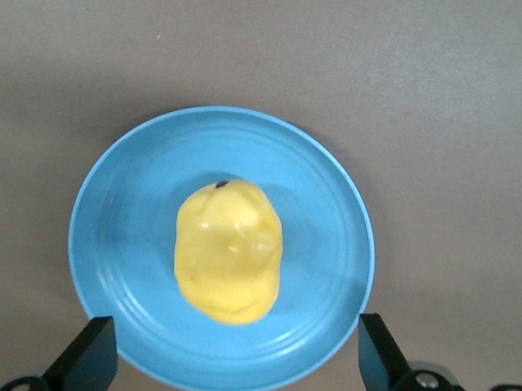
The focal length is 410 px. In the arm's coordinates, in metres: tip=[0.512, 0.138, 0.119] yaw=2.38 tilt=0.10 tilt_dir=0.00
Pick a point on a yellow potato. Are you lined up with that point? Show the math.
Yellow potato: at (226, 250)
Going straight down, the gripper lands at: (253, 260)
Offset right in the picture ≈ -0.015 m
Offset up in the picture ≈ 0.006 m
Picture right, in the arm's axes = (cos(yaw), sin(yaw)) = (cos(2.38), sin(2.38)) = (-0.724, 0.690)
Picture up, in the arm's axes = (-sin(yaw), cos(yaw)) = (-0.690, -0.724)
Move = offset right × picture right + offset up × picture up = -0.015 × (-0.724, 0.690) + 0.006 × (-0.690, -0.724) = (0.007, -0.015) m
New position = tip + move = (0.512, 0.138) + (0.007, -0.015) = (0.519, 0.123) m
Length of the move = √(0.007² + (-0.015)²) = 0.017 m
Lined up (within 0.02 m)? 0.017 < 0.02, so yes
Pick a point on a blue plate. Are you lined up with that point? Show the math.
Blue plate: at (113, 237)
Going straight down, the gripper lands at: (253, 260)
Offset right in the picture ≈ -0.099 m
Offset up in the picture ≈ -0.002 m
Picture right, in the arm's axes = (cos(yaw), sin(yaw)) = (cos(2.38), sin(2.38)) = (-0.724, 0.690)
Picture up, in the arm's axes = (-sin(yaw), cos(yaw)) = (-0.690, -0.724)
Move = offset right × picture right + offset up × picture up = -0.099 × (-0.724, 0.690) + (-0.002) × (-0.690, -0.724) = (0.073, -0.067) m
New position = tip + move = (0.512, 0.138) + (0.073, -0.067) = (0.585, 0.071) m
Length of the move = √(0.073² + (-0.067)²) = 0.099 m
Lined up (within 0.02 m)? 0.099 ≥ 0.02, so no
